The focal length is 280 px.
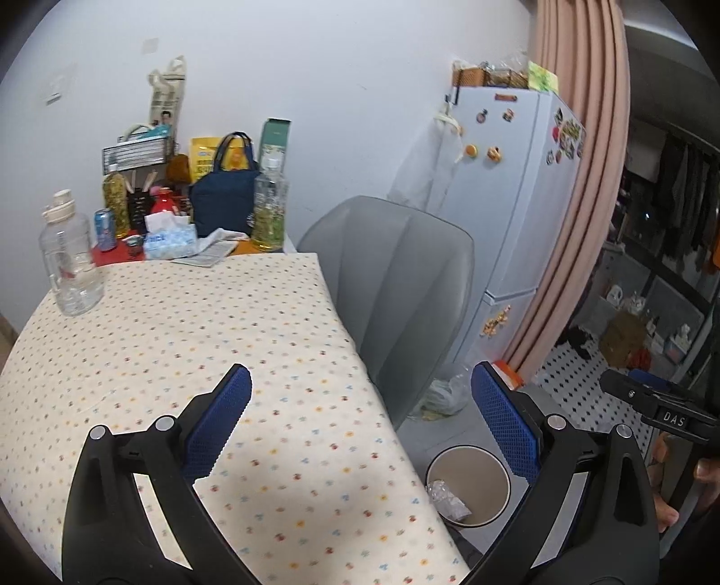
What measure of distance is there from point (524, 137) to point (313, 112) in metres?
0.797

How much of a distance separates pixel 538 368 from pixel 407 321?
113.0cm

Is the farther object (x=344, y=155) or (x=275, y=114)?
(x=344, y=155)

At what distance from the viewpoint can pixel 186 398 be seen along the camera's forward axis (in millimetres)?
274

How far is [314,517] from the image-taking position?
0.634 feet

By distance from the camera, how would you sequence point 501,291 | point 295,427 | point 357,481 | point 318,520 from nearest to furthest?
point 318,520, point 357,481, point 295,427, point 501,291

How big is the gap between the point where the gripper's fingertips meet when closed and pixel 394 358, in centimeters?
57.1

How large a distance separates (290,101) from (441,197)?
75.5cm

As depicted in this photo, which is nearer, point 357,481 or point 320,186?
point 357,481

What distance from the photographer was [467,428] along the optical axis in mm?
1103

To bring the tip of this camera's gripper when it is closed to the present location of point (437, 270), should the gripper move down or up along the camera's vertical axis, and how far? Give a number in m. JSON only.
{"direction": "up", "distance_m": 0.074}

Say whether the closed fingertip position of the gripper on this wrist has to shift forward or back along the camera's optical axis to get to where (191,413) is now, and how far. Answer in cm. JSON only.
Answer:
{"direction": "back", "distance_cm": 6.0}

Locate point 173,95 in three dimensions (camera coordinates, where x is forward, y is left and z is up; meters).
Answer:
(0.581, 0.607, 0.629)

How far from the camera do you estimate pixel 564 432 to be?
0.057m

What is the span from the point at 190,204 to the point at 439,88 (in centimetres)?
115.1

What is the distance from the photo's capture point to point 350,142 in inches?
40.28

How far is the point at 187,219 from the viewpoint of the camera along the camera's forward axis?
0.550m

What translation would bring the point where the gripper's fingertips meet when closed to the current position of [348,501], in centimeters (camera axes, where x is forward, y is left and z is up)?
(8.5, 1.1, -17.7)

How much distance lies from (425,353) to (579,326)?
101.85 inches

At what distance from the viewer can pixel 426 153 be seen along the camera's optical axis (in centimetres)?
114.0

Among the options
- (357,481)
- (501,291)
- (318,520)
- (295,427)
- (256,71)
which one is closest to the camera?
(318,520)

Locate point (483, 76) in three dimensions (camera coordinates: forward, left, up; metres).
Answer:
(0.839, -0.534, 0.908)

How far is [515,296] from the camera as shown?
111.0 centimetres

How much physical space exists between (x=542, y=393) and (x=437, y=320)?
1.344m

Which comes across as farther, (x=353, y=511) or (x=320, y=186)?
(x=320, y=186)

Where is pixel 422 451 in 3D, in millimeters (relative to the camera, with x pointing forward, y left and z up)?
(985, -261, -677)

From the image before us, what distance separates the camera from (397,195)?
121.5cm
